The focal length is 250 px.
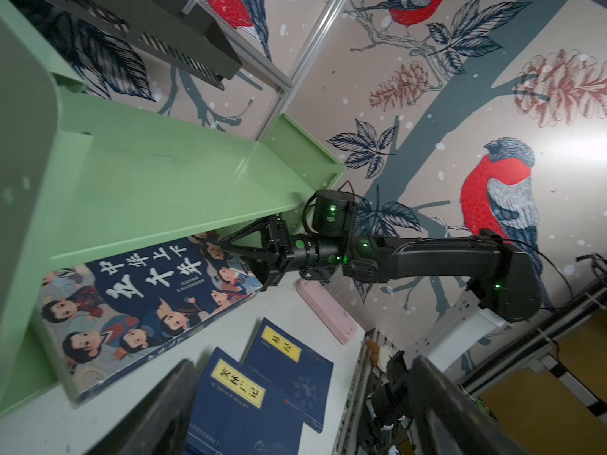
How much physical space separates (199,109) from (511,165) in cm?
83.9

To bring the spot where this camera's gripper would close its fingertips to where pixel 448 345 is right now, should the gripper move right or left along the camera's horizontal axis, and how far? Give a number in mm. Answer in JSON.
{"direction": "right", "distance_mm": 267}

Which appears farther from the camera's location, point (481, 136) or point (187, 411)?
point (481, 136)

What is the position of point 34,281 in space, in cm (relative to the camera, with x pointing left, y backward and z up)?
(13.6, -12.8, -2.6)

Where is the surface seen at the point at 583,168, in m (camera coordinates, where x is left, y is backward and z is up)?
(-0.678, -0.626, 0.135)

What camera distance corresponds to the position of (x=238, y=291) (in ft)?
1.176

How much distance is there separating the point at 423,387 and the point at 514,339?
0.911 metres

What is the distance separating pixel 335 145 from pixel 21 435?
83.6cm

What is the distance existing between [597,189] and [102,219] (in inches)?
37.87

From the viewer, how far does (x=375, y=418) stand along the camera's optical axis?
56.6 centimetres

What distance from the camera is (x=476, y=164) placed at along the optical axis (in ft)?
2.291

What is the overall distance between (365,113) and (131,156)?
710mm

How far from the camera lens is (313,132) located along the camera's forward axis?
0.868 metres

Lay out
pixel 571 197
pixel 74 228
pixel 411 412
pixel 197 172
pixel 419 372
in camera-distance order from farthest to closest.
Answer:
pixel 571 197, pixel 411 412, pixel 197 172, pixel 74 228, pixel 419 372

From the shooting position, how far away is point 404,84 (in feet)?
2.416

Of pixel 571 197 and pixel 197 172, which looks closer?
pixel 197 172

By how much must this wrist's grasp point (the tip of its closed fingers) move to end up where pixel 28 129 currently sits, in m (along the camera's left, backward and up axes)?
(0.106, -0.003, 0.085)

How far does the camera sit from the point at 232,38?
0.577 metres

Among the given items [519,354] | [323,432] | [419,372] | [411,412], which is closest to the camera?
[419,372]

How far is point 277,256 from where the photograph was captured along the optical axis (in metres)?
0.358

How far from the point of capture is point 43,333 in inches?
8.37

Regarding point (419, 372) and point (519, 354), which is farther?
point (519, 354)

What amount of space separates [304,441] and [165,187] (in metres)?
0.451

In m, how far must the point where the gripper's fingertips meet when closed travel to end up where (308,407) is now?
0.474

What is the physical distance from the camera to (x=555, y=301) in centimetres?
69.8

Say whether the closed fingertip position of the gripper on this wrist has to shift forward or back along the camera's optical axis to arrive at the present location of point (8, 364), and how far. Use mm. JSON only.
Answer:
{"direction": "forward", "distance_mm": 58}

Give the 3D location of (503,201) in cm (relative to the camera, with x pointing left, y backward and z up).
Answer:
(-53.5, -69.3, 6.7)
